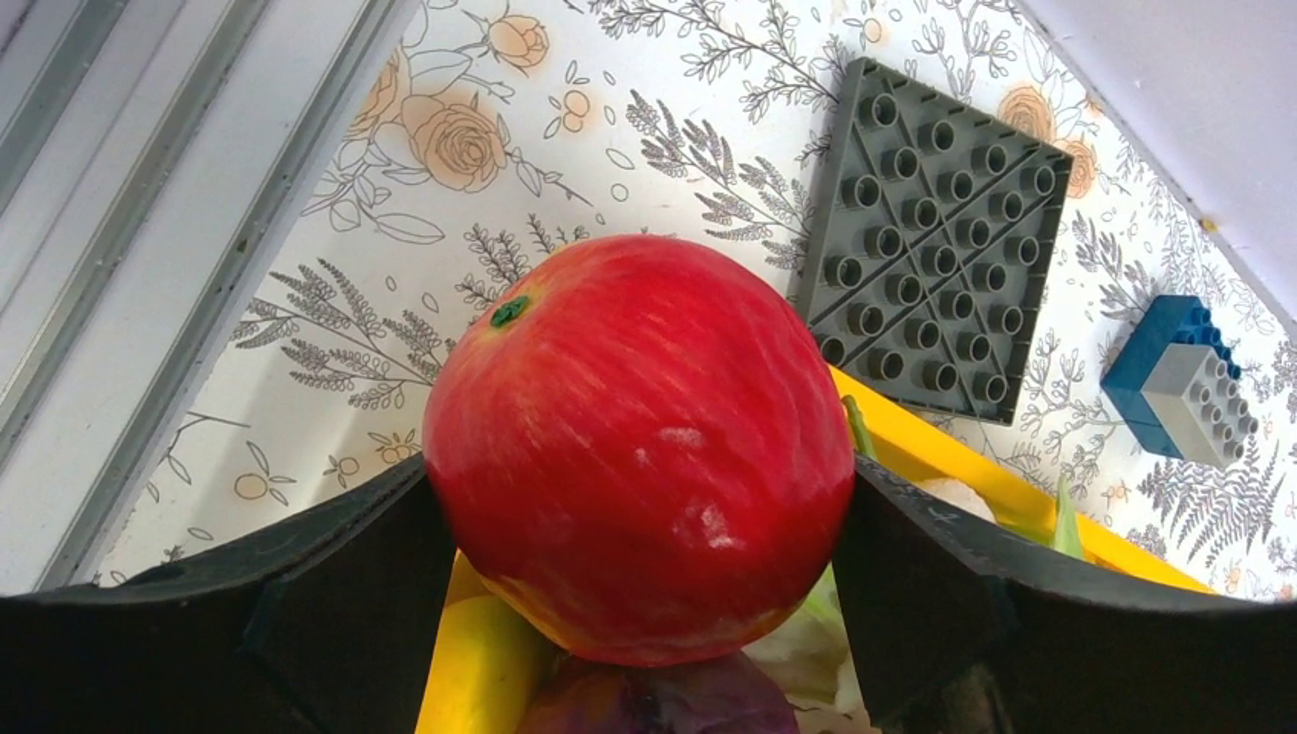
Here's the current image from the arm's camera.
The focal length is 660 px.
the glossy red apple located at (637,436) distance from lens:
9.5 cm
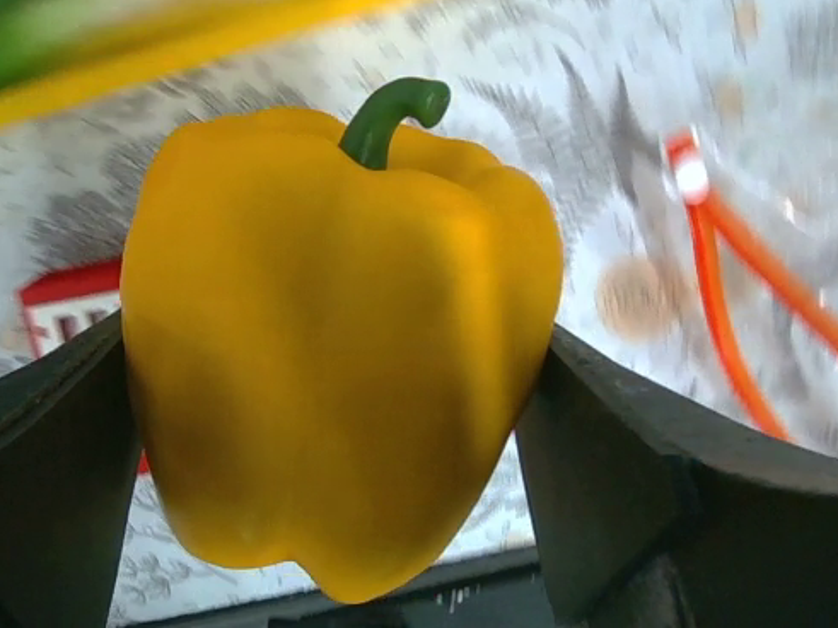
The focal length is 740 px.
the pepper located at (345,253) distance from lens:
11.0 cm
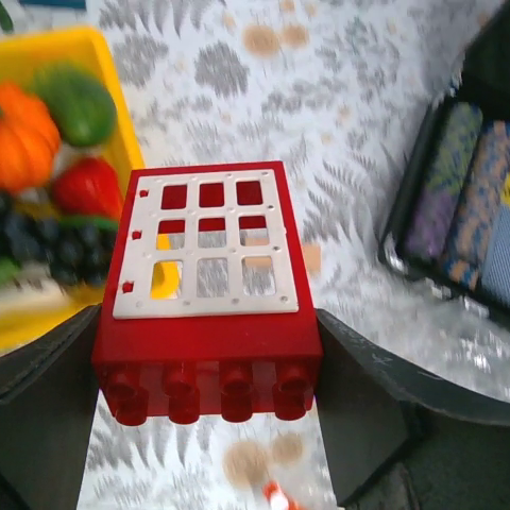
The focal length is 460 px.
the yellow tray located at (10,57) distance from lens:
38.0 cm
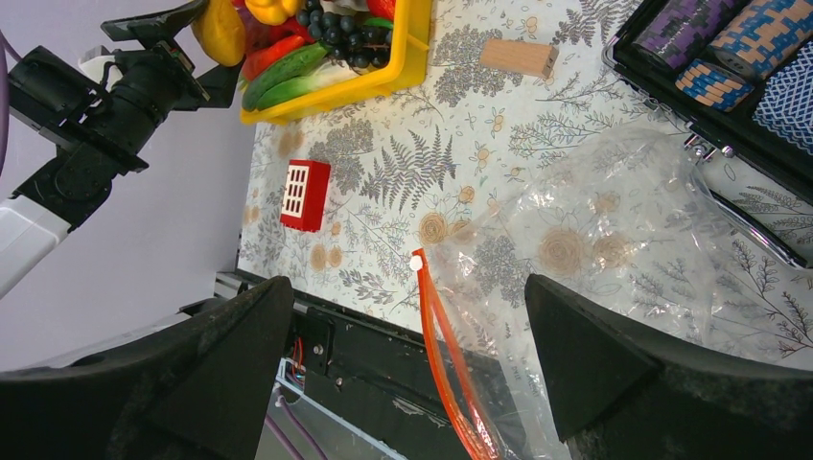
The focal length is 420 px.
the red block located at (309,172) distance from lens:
57.9 cm
